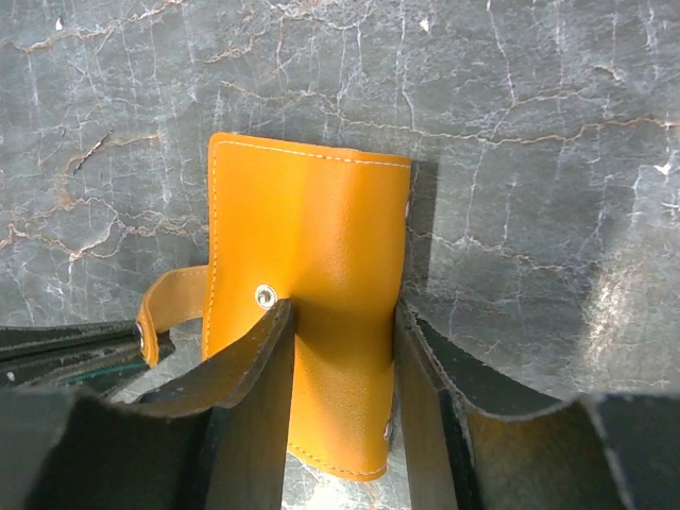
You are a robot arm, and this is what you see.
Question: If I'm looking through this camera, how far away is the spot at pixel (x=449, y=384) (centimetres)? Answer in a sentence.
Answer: The distance between the lens and the spot at pixel (x=449, y=384) is 8 centimeters.

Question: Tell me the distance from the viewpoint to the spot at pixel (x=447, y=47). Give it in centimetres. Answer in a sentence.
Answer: From the viewpoint of this photo, the spot at pixel (x=447, y=47) is 14 centimeters away.

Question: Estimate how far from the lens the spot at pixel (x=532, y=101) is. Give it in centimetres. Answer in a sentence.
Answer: The camera sees the spot at pixel (x=532, y=101) at a depth of 13 centimeters.

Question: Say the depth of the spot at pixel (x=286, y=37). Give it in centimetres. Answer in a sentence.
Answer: Measured from the camera, the spot at pixel (x=286, y=37) is 16 centimeters away.

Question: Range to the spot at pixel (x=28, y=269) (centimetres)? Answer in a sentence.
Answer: From where the picture was taken, the spot at pixel (x=28, y=269) is about 24 centimeters away.

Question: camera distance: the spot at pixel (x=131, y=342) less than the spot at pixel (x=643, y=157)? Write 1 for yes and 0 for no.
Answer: 0

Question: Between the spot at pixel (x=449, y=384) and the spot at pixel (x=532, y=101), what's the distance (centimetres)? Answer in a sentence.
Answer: As the crow flies, the spot at pixel (x=449, y=384) to the spot at pixel (x=532, y=101) is 9 centimeters.

